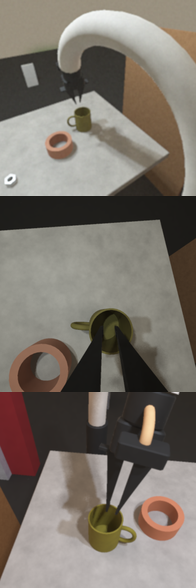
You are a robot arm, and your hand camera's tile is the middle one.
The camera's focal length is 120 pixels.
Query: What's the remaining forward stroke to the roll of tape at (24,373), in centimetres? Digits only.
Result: 4.7
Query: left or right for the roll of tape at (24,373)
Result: left
